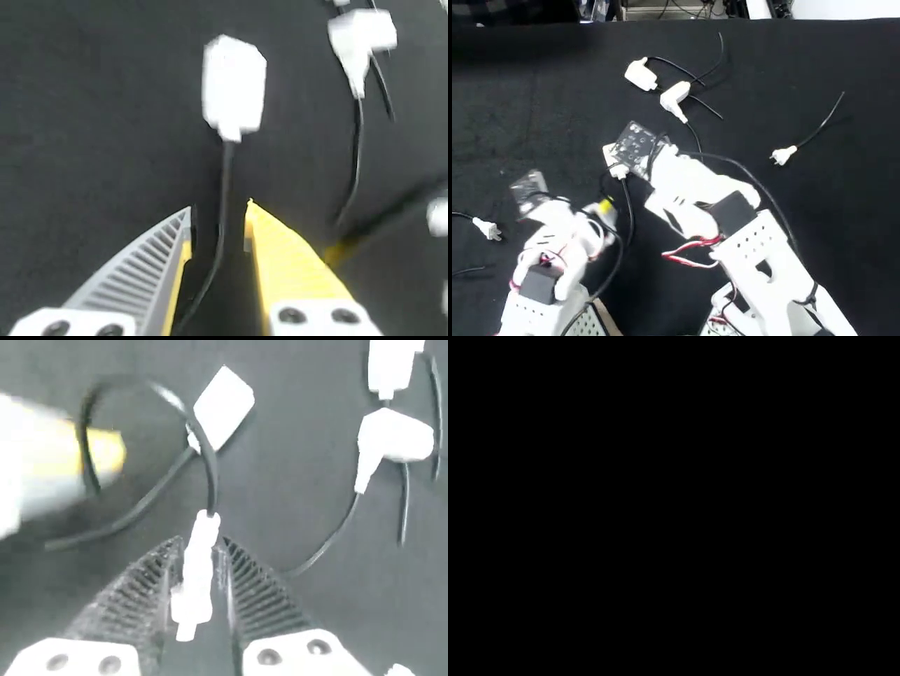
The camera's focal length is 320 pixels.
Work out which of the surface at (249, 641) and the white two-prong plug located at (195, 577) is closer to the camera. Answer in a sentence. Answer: Weighing the surface at (249, 641) against the white two-prong plug located at (195, 577) for camera distance, the nearer is the surface at (249, 641).
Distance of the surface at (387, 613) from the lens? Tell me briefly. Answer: The scene depth at the surface at (387, 613) is 26.1 cm.
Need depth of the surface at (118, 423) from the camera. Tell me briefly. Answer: The surface at (118, 423) is at a depth of 23.1 cm.
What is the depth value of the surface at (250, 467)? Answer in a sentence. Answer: The surface at (250, 467) lies at roughly 24.9 cm from the camera.
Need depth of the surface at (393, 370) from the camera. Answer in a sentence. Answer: The camera sees the surface at (393, 370) at a depth of 25.7 cm.
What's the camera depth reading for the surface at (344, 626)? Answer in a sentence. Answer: Looking through the camera, the surface at (344, 626) is about 25.2 cm away.
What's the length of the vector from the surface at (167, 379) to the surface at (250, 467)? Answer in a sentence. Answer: As the crow flies, the surface at (167, 379) to the surface at (250, 467) is 9.2 cm.
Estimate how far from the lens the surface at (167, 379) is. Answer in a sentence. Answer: The photo places the surface at (167, 379) at a depth of 24.1 cm.
